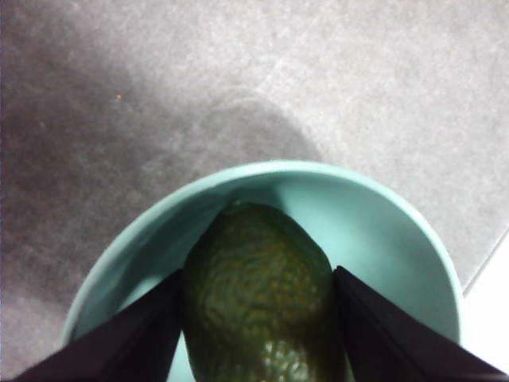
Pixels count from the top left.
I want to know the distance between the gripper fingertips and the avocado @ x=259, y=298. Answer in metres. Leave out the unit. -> 0.035
